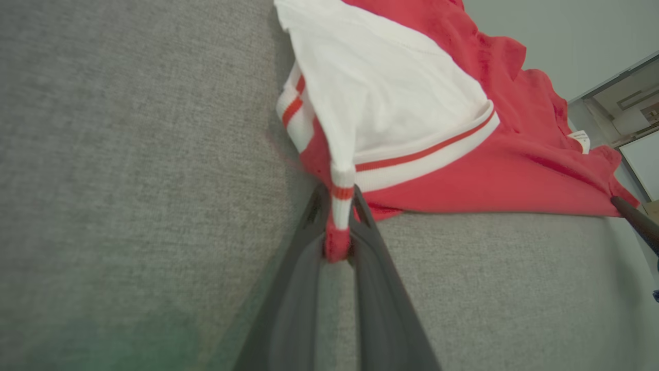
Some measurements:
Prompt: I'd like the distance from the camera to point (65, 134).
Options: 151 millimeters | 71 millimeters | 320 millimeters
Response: 71 millimeters

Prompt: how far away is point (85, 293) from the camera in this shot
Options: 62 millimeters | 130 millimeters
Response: 62 millimeters

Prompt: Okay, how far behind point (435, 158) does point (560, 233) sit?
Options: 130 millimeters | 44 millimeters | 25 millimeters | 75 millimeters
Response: 75 millimeters

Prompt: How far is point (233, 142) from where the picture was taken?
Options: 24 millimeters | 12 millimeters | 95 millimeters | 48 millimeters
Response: 95 millimeters

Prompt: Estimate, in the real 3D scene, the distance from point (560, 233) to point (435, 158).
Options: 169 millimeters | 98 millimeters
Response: 169 millimeters

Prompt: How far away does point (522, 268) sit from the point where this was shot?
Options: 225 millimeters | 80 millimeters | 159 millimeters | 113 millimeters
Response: 159 millimeters

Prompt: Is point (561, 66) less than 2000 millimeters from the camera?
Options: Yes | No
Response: Yes

